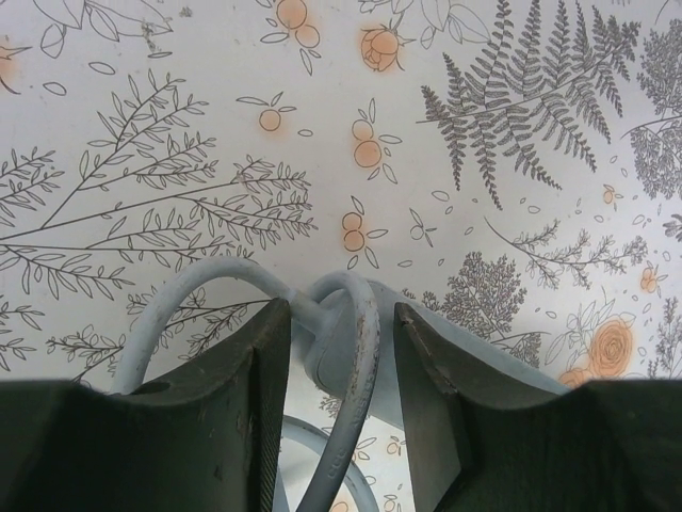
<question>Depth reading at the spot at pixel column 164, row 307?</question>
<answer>5.6 inches</answer>
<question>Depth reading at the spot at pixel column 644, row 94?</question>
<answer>9.6 inches</answer>
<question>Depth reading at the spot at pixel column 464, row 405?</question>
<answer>2.1 inches</answer>
